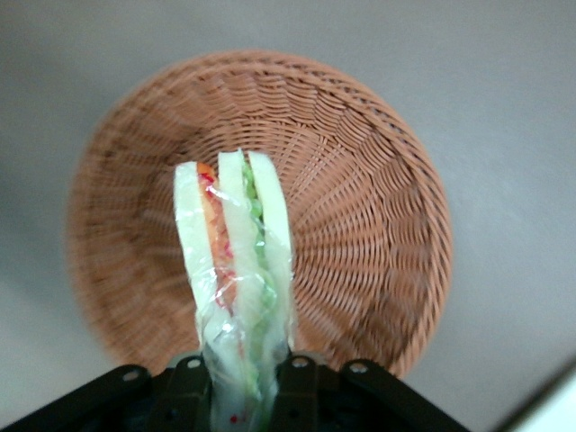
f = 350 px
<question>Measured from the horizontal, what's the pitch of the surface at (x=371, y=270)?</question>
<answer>approx. 8 deg</answer>
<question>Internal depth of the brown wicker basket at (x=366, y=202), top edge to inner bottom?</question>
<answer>approx. 0.044 m</answer>
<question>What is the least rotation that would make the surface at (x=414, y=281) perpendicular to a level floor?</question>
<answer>approx. 28 deg</answer>
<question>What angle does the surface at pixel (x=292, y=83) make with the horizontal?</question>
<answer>approx. 58 deg</answer>
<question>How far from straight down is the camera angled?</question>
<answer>approx. 13 deg</answer>
